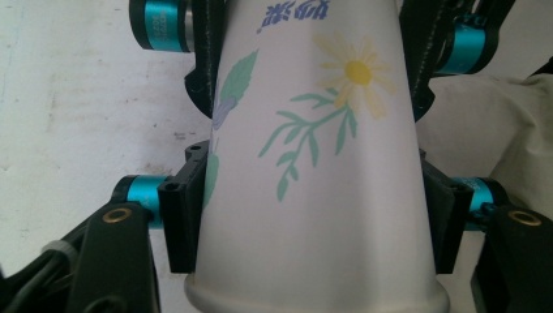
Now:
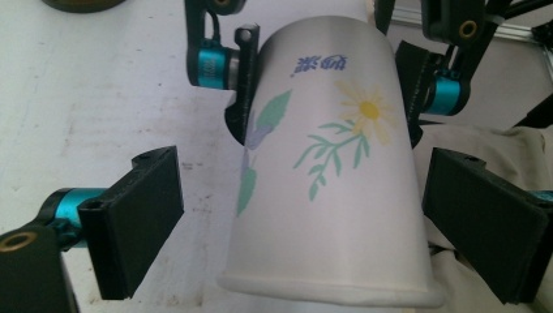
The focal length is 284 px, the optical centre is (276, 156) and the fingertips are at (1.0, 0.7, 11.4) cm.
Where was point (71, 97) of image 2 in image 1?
[49, 67]
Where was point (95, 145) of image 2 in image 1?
[81, 118]
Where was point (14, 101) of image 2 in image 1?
out of view
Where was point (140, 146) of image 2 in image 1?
[128, 117]
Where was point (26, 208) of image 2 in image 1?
[19, 188]
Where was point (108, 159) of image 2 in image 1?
[97, 133]
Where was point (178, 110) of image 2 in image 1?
[165, 75]
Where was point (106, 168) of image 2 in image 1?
[96, 143]
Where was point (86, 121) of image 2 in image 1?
[69, 93]
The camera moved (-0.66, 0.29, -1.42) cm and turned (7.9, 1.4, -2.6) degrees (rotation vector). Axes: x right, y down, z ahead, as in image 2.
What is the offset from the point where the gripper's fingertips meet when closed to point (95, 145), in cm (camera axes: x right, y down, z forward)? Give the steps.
Match in image 1: (81, 118)
Lens distortion: small
With the camera's turn undone = (81, 118) rotated by (-7.9, -1.4, 2.6) degrees = (74, 148)
Parallax in x = 74 - 95 = -21 px
Pixels from centre = 74 - 276 = -202 px
Depth = (focal length * move right - pixels from centre * move ahead) / parallax = (284 * (-0.66) - (-202) * (-1.42)) / (-21) = (-187.44 - 286.84) / (-21) = -474.28 / (-21) = 22.6 cm
Right of the camera = (x - centre x) * depth / focal length = (95 - 276) * 22.6 / 284 = -14.4 cm
Down from the camera = (y - centre y) * depth / focal length = (145 - 156) * 22.6 / 284 = -0.9 cm
Offset = (right, down, depth) - fingertips = (-14.4, -0.9, 22.6) - (1.0, 0.7, 11.4) = (-15.4, -1.6, 11.2) cm
Between the fingers? no
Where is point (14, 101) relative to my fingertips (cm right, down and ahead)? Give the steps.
Match in image 1: out of view, so can't triangulate
Estimated depth: about 23.6 cm
Right of the camera: about -22.0 cm
Down from the camera: about -4.6 cm
Offset = (right, down, depth) - fingertips = (-22.0, -4.6, 23.6) - (1.0, 0.7, 11.4) = (-23.0, -5.3, 12.2) cm
Between the fingers? no
